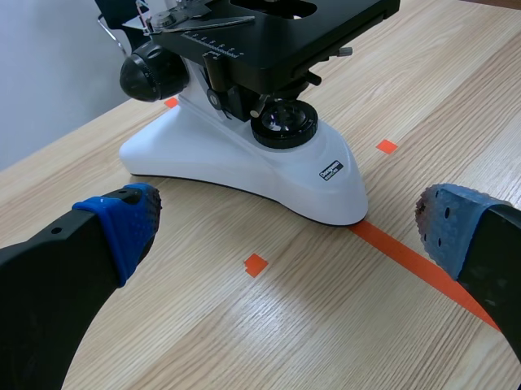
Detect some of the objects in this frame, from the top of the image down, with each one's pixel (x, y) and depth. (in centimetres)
1. white and black microscope: [238, 70]; 19.2 cm
2. orange tape piece: [172, 102]; 50.8 cm
3. orange tape piece: [387, 146]; 38.4 cm
4. orange tape piece: [255, 264]; 30.9 cm
5. orange tape piece: [433, 275]; 27.8 cm

